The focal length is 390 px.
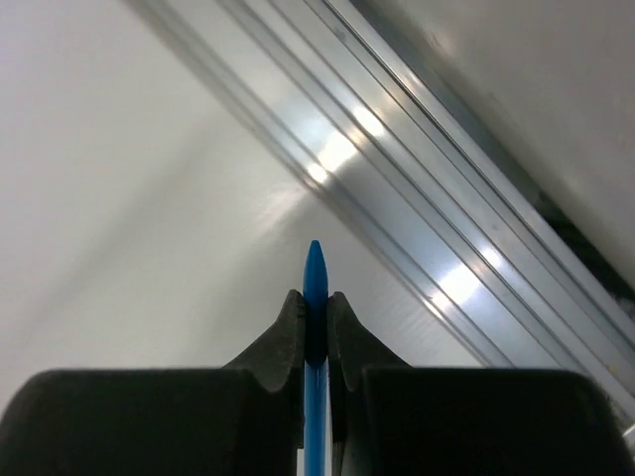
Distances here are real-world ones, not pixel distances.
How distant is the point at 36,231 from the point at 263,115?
0.135 m

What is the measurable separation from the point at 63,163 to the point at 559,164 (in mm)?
282

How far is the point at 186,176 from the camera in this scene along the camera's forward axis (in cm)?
19.9

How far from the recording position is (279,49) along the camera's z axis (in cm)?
20.3

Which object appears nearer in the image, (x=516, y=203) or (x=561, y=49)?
(x=561, y=49)

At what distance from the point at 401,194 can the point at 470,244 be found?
50 mm

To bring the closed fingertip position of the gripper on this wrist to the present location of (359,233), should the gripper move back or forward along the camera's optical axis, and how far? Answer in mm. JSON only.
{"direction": "forward", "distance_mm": 62}

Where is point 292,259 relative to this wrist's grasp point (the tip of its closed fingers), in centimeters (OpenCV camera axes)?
(-1.4, -1.3, 5.7)

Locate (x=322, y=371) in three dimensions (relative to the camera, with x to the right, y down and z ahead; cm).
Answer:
(0.0, 4.0, 11.9)

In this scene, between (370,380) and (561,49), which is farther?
(561,49)

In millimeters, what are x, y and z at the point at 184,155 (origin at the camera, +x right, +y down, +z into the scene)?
(-70, -43, 198)

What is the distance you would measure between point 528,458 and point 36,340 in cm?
25.8

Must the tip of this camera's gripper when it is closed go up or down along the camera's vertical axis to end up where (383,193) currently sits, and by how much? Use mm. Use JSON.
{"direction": "up", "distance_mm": 49}

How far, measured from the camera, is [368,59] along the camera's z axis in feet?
0.719

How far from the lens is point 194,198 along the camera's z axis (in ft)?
0.660

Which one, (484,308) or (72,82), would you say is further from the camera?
(484,308)

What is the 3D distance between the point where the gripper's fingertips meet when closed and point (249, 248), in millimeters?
69

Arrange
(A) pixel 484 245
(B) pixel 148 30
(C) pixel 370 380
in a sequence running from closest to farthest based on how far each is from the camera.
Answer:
1. (C) pixel 370 380
2. (B) pixel 148 30
3. (A) pixel 484 245

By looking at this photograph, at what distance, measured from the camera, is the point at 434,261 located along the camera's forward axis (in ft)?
0.727

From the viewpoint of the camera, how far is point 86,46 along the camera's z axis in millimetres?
190

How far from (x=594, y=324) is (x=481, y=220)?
107 millimetres

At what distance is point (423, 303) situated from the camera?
0.691 ft

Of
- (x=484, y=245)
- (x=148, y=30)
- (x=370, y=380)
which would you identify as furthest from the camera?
(x=484, y=245)

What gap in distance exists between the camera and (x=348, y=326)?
0.344 ft

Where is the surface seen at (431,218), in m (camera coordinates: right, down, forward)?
(0.062, -0.012, 0.221)

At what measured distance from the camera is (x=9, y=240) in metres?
0.205

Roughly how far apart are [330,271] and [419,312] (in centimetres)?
5.3
